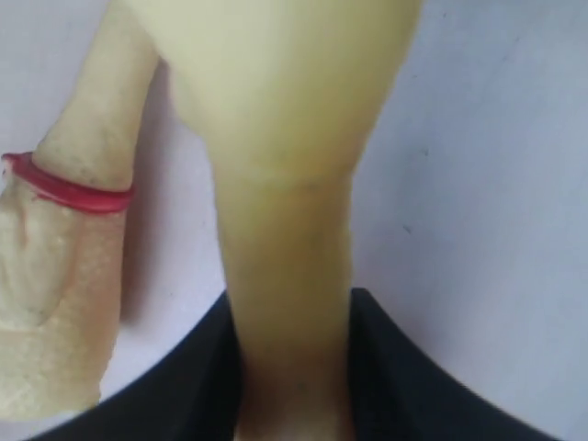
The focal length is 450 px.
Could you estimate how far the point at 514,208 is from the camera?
210 millimetres

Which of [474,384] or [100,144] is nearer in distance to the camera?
[100,144]

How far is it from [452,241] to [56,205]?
0.570ft

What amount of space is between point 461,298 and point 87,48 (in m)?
0.222

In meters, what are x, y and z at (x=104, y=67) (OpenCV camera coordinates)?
(-0.077, -0.054, 0.186)

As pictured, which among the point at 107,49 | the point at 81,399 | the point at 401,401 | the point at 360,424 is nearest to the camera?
the point at 401,401

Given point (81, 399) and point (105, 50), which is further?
point (81, 399)

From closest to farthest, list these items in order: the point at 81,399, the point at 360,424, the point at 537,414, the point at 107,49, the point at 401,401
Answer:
the point at 401,401
the point at 360,424
the point at 107,49
the point at 81,399
the point at 537,414

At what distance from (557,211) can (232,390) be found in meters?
0.178

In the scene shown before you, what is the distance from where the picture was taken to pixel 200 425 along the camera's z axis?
0.066 metres

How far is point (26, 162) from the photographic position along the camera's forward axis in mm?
178

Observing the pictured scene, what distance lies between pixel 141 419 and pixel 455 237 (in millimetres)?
183

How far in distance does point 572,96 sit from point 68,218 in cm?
21.7

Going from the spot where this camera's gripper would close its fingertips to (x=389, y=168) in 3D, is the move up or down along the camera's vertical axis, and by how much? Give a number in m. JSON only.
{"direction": "up", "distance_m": 0.047}

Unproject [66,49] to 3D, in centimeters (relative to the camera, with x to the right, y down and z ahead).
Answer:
(-11.3, -7.5, 22.8)

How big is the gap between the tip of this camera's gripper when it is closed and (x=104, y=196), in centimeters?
11.1

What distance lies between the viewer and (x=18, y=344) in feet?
0.586

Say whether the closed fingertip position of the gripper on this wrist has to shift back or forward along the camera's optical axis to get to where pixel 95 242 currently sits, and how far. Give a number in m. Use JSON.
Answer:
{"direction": "forward", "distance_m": 0.075}

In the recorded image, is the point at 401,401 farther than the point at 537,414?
No

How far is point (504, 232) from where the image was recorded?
0.700 feet

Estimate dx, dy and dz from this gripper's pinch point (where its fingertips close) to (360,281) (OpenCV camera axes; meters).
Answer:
(0.033, 0.010, 0.109)

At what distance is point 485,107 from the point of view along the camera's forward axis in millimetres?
203

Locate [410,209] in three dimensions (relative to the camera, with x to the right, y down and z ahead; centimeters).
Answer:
(5.6, 0.5, 21.7)

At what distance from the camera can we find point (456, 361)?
0.230m

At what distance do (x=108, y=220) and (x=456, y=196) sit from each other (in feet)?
0.518

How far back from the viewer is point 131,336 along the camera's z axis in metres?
0.258

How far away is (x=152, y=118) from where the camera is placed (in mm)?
229
